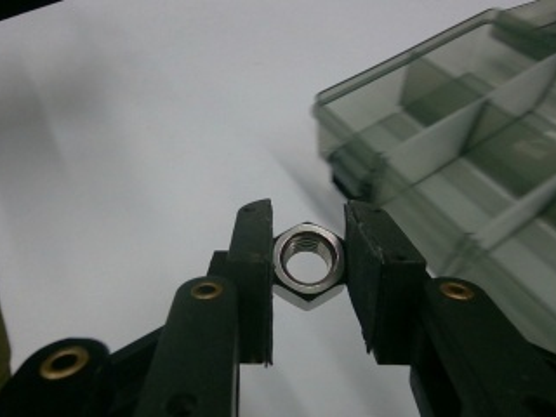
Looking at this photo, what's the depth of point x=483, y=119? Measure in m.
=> 0.183 m
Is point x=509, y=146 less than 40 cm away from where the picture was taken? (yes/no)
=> yes
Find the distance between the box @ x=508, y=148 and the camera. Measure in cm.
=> 17.9 cm
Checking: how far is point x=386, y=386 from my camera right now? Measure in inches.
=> 5.9 in
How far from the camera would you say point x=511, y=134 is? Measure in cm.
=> 17.4 cm
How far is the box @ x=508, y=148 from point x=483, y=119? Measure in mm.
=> 18 mm
